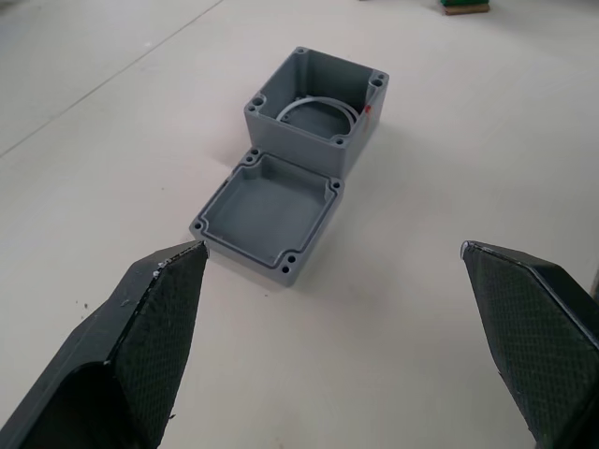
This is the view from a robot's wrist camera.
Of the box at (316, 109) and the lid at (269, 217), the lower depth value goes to the lid.
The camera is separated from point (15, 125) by 0.311 m.
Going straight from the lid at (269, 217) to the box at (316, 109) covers 0.098 m.
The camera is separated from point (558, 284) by 0.069 m.
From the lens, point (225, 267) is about 0.234 m away.
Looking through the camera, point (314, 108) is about 0.284 m away.
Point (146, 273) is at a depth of 0.072 m.
